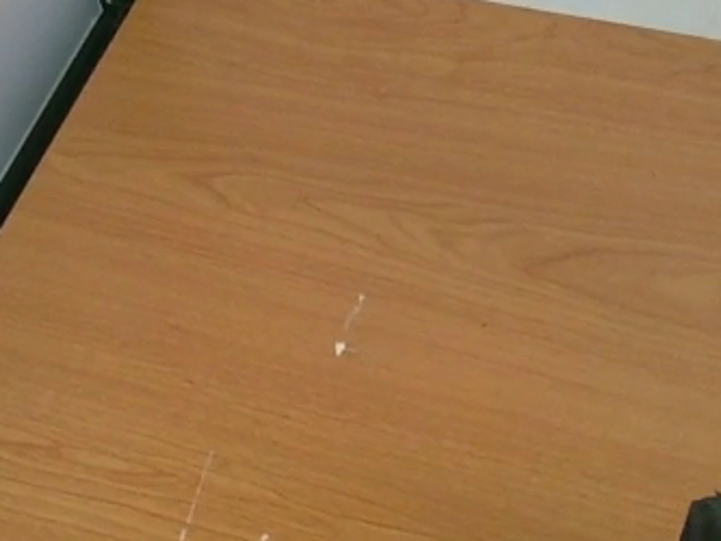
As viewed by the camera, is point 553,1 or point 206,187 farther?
point 553,1

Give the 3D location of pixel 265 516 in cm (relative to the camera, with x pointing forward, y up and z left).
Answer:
(41.5, -12.0, 4.7)

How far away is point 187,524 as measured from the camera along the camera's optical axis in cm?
41.2

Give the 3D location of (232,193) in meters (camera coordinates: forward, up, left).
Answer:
(0.512, 0.047, 0.078)

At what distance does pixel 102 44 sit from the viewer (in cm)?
63.6

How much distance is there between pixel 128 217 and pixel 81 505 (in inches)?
6.85

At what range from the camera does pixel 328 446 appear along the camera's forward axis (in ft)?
1.420

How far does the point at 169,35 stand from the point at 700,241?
0.368 metres

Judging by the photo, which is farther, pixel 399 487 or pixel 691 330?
pixel 691 330

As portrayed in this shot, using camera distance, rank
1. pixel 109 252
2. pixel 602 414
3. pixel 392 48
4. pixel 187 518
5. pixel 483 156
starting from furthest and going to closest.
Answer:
pixel 392 48
pixel 483 156
pixel 109 252
pixel 602 414
pixel 187 518

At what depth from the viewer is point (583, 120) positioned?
0.541 m

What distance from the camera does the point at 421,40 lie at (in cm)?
57.7

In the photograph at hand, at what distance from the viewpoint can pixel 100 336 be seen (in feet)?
1.520

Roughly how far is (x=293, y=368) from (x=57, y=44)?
1.096 ft

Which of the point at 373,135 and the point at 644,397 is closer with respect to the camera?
the point at 644,397

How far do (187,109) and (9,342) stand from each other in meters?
0.190

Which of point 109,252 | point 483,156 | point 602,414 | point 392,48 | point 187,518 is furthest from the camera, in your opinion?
point 392,48

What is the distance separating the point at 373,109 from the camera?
0.546 metres

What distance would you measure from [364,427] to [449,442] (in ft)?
0.141

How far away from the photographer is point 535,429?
439 mm

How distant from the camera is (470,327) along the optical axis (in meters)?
0.467

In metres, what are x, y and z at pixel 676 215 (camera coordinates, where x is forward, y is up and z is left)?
(0.505, 0.032, -0.181)

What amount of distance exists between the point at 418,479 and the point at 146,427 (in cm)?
14.2
